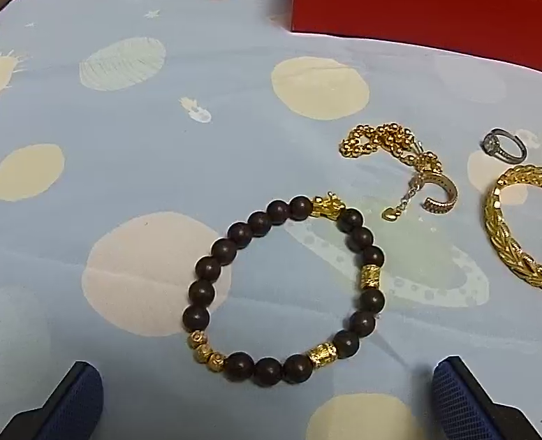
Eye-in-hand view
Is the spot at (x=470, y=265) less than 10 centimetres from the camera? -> no
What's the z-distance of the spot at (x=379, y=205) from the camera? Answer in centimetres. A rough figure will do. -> Around 15 centimetres.
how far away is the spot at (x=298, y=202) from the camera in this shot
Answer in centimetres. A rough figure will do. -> Depth: 15 centimetres.
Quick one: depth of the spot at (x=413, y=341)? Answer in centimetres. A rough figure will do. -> It's 12 centimetres away.
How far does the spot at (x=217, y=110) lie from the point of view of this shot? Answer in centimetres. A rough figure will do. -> Looks like 18 centimetres.
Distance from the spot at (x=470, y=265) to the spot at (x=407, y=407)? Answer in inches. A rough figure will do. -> Around 2 inches.
